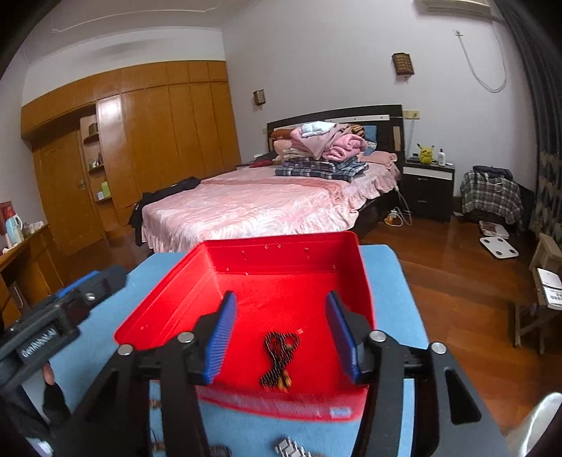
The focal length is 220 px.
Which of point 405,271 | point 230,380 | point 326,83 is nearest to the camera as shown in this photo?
point 230,380

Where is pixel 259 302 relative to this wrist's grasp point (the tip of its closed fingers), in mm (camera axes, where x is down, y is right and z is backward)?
(49, -31, -160)

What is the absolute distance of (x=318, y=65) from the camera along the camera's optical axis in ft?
6.305

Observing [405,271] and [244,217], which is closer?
[244,217]

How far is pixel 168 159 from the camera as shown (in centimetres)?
271.4

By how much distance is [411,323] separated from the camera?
0.668ft

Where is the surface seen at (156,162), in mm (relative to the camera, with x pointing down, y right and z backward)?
(-1117, -1793, -2591)

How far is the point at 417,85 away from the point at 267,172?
1.729m

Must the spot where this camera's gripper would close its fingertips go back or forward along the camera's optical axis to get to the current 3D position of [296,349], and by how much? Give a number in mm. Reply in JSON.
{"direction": "forward", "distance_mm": 78}

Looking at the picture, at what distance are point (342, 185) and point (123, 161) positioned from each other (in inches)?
111.27

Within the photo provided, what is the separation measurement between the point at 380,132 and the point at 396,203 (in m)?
0.764

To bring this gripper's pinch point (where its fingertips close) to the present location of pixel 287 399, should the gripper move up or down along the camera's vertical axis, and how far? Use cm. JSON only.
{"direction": "down", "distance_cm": 6.6}

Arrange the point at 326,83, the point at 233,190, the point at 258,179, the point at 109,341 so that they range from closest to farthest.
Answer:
the point at 109,341
the point at 233,190
the point at 258,179
the point at 326,83

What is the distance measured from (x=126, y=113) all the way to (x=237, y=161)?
2123 millimetres

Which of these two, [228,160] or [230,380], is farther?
[228,160]

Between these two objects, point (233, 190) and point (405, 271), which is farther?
point (233, 190)

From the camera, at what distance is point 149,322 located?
21.0 cm

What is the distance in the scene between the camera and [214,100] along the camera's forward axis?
2936 mm

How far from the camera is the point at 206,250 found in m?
0.345

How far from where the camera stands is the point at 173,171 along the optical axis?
2822mm

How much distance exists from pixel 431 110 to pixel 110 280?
7.697ft

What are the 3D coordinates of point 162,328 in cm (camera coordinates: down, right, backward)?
(11.4, -15.3, -23.0)

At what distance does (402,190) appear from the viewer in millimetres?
1618

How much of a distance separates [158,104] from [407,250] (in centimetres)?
350.4

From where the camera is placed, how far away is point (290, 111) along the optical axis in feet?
8.247

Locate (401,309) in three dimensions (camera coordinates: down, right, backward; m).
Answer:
(0.086, 0.150, -0.229)

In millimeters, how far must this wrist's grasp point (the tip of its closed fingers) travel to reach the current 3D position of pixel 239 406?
108
